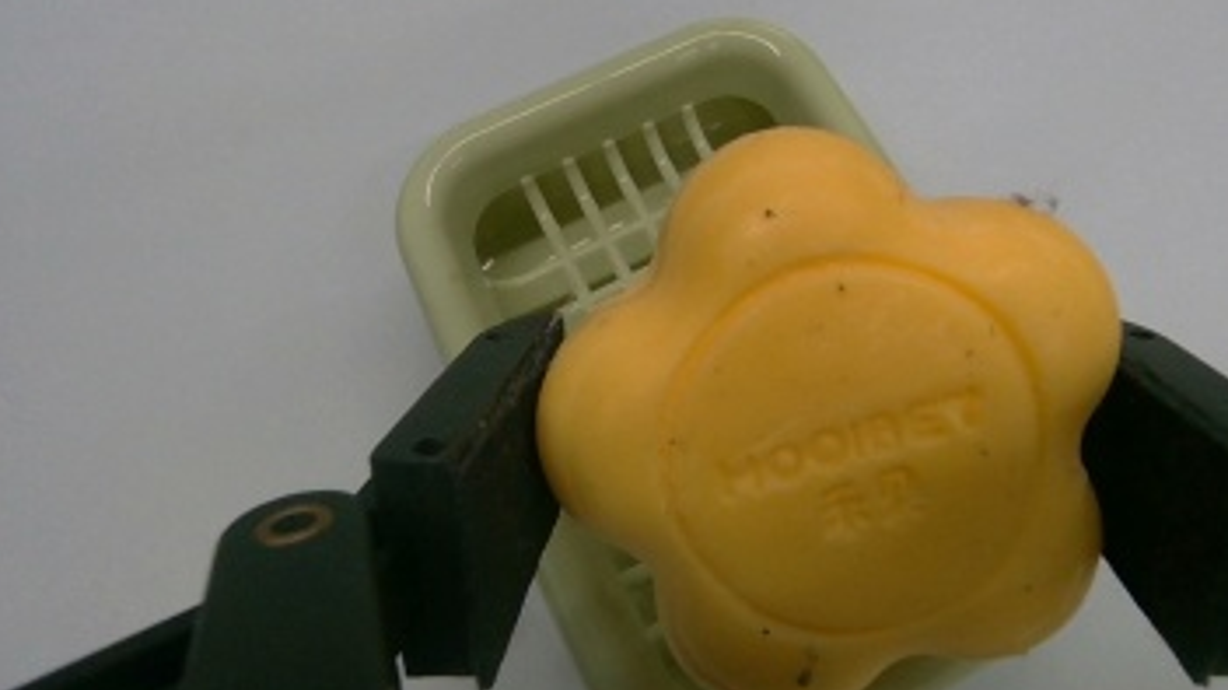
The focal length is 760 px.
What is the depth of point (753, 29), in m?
0.146
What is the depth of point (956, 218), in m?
0.074
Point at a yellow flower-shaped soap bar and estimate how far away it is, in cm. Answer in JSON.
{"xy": [816, 404], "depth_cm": 7.0}
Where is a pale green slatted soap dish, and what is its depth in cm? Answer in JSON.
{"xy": [540, 190], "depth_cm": 14.9}
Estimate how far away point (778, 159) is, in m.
0.073
